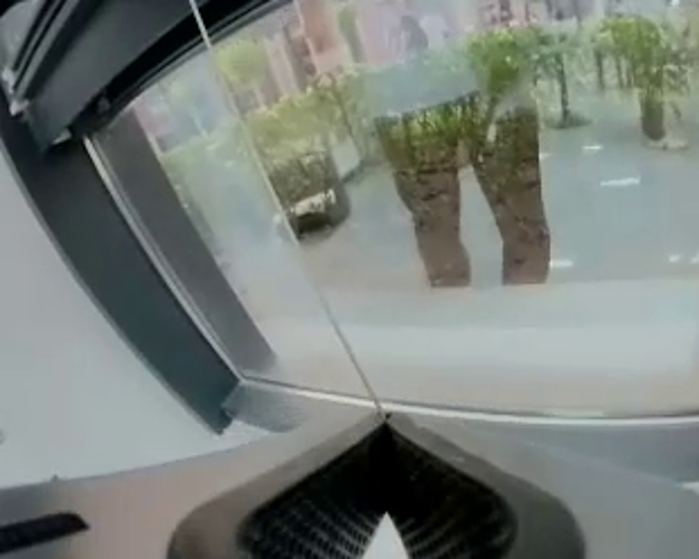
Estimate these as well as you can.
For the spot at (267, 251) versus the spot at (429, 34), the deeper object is the spot at (267, 251).
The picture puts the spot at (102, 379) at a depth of 53.3cm.
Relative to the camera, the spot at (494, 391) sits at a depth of 50.0cm.
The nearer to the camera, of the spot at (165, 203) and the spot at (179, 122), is the spot at (179, 122).
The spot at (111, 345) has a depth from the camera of 54.5cm.
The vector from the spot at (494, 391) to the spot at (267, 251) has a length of 42.7cm.
